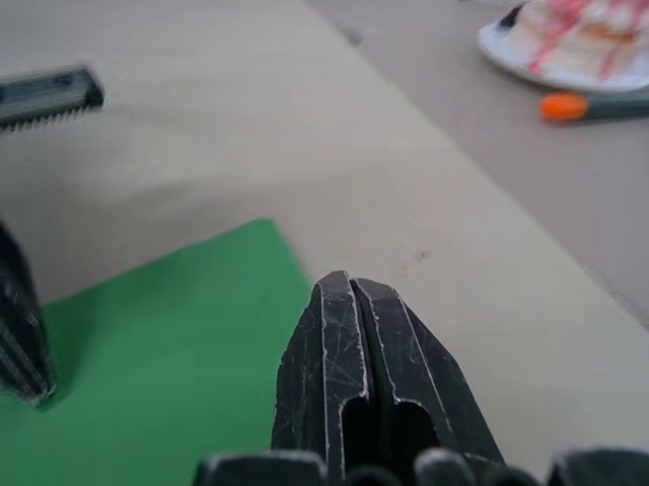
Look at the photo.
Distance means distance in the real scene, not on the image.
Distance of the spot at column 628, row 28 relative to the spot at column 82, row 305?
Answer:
around 320 mm
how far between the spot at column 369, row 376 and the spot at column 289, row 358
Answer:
around 15 mm
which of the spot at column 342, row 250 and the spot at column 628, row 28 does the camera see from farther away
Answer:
the spot at column 628, row 28
